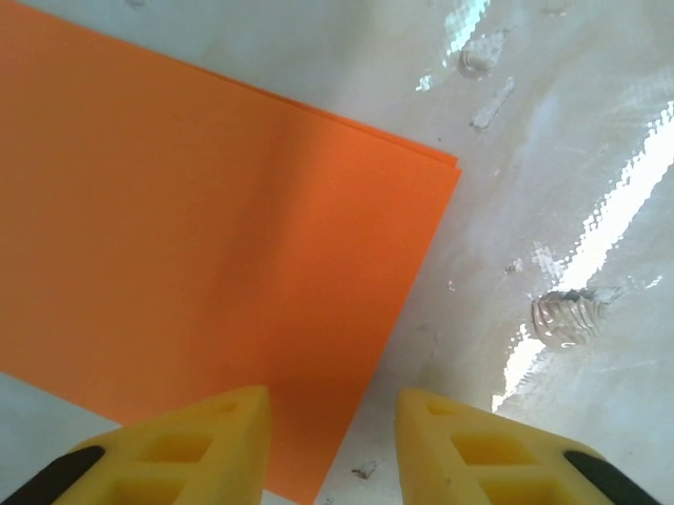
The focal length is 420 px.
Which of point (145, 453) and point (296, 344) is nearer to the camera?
point (145, 453)

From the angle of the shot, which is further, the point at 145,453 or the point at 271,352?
the point at 271,352

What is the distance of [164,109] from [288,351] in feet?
0.20

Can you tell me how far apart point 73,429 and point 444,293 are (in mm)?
111

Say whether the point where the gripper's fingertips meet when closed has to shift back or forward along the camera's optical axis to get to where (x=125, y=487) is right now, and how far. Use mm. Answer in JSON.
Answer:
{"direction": "back", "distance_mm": 35}

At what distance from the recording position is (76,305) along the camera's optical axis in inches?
4.22

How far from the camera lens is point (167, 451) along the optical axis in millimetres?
72

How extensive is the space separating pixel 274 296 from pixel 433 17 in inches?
2.64

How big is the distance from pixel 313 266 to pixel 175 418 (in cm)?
4.1

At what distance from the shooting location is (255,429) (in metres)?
0.08

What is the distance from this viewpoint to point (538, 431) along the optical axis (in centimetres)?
7.0

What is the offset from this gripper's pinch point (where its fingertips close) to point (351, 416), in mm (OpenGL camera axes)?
(4, -6, -9)

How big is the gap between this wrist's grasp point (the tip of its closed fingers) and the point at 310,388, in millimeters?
11

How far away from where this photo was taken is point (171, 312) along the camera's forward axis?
0.339 feet

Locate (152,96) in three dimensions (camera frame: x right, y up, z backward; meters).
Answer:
(-0.039, 0.035, -0.090)

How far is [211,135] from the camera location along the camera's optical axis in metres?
0.09

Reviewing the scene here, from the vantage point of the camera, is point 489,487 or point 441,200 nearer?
point 489,487

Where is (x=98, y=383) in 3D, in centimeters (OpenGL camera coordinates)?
(-6.4, -3.5, -11.3)

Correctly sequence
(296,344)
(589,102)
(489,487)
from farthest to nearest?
(296,344)
(589,102)
(489,487)

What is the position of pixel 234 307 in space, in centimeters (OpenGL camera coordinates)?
(-2.3, -1.2, -10.0)

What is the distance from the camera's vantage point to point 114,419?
11.5 centimetres

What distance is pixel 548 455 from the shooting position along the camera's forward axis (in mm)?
63

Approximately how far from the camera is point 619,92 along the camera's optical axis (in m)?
0.08

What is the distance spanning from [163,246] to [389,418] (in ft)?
0.23

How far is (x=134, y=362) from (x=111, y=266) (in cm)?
2.6

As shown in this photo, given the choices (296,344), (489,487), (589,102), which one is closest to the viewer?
(489,487)

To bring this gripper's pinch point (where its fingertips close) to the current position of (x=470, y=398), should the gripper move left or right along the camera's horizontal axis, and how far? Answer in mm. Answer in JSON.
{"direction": "right", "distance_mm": 32}
